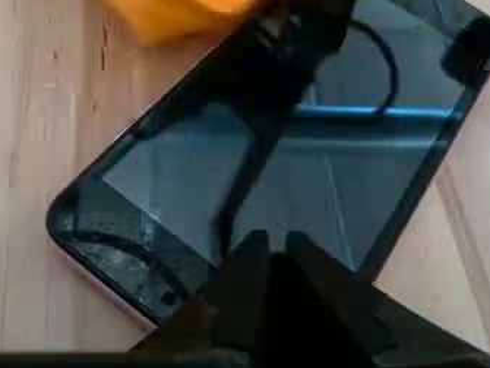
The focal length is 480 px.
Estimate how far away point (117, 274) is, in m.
0.108
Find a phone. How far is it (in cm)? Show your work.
Pixel: (294, 140)
Edges: (205, 59), (390, 251)
Span in pixels = √((390 - 205)² + (251 - 59)²) = 267 px
Physical span ≈ 7.3 cm
Distance = focal length × physical span / span in pixels = 480 × 7.3 / 267 = 13.1 cm
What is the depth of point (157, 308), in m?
0.105
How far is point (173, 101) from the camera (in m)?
0.130
